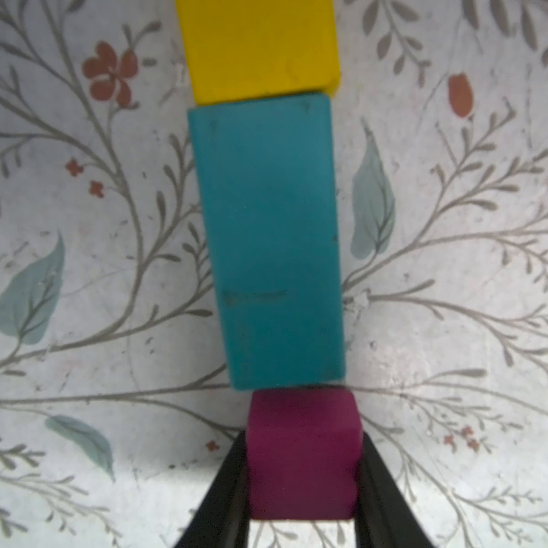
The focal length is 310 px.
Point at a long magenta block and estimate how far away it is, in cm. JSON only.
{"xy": [304, 434], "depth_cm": 7.6}
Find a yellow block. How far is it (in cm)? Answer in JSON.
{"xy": [258, 46], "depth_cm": 5.8}
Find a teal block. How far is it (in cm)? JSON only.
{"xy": [261, 143], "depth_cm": 6.2}
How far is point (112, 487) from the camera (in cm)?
9.6
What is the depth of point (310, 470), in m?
0.078
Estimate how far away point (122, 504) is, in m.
0.098
